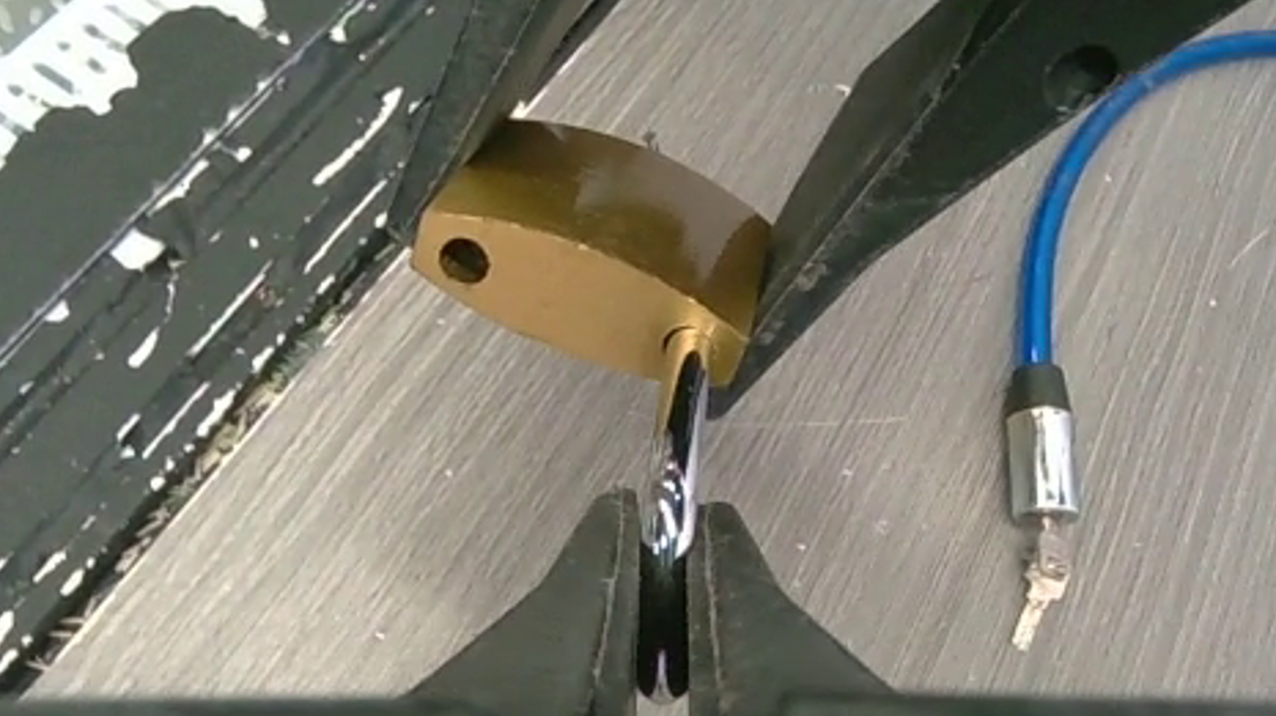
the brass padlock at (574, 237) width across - 3.2cm
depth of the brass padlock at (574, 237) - 15.0cm
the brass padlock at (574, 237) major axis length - 4.8cm
